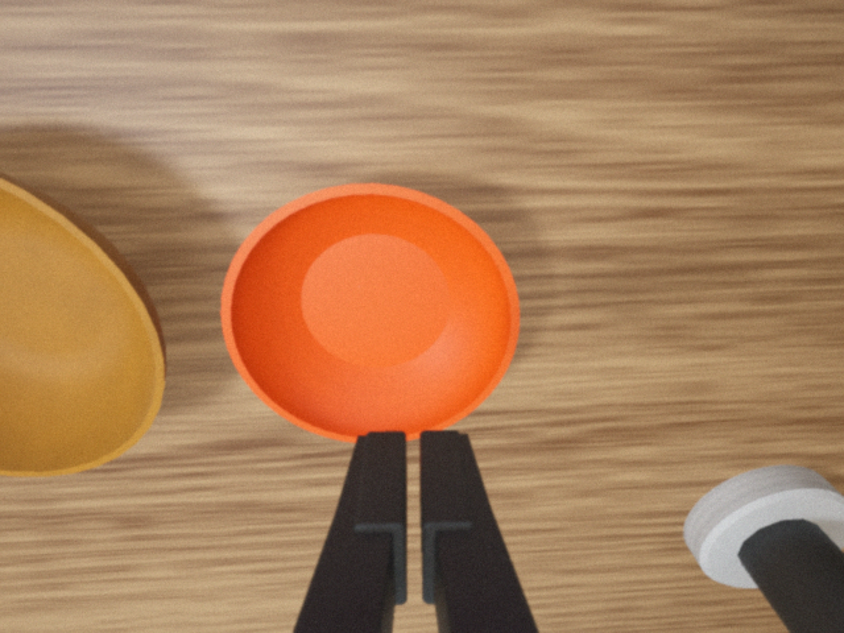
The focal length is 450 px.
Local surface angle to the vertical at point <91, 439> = 28 degrees
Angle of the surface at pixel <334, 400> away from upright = 43 degrees
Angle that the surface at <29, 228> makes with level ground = 2 degrees
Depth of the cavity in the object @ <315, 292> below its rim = 2.4 cm
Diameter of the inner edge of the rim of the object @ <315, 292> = 10.8 cm
